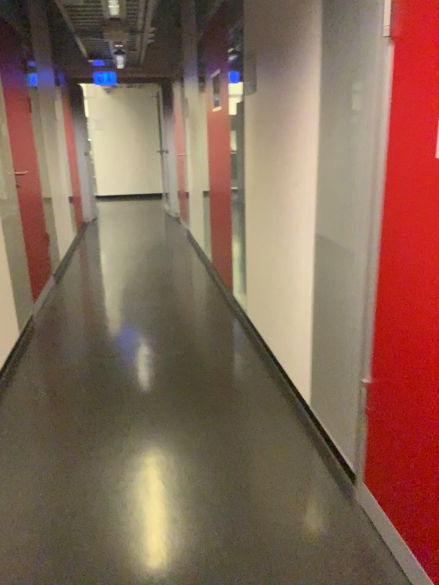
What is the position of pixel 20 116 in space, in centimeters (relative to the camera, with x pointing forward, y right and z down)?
(356, -144, -123)

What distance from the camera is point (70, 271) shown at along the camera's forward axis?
494 cm

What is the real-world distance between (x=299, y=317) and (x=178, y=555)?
1120 mm

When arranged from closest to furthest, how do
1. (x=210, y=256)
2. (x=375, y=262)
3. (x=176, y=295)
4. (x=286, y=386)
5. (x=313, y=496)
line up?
(x=375, y=262) < (x=313, y=496) < (x=286, y=386) < (x=176, y=295) < (x=210, y=256)

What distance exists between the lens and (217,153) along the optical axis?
4129 mm

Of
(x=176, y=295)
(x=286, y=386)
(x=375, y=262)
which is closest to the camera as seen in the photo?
(x=375, y=262)

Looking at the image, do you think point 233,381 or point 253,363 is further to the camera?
point 253,363

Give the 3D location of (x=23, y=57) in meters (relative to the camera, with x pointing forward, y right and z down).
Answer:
(3.63, -1.45, -1.69)

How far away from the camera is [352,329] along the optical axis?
5.57 feet

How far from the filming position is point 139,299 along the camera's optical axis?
4.05 m

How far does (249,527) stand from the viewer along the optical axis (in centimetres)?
164

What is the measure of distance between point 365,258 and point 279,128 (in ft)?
3.44

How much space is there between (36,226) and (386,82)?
10.6 ft

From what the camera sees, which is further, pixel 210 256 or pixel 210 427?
pixel 210 256

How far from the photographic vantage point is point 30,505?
179 cm

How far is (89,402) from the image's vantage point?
2.46m

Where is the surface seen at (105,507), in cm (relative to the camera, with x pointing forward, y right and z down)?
(176, -41, 80)

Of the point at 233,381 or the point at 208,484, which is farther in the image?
the point at 233,381

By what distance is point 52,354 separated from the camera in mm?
3039

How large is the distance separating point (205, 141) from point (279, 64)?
2335mm

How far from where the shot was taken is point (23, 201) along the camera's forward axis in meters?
3.54

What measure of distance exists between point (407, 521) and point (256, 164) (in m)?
2.02

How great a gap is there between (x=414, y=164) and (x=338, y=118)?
529 mm
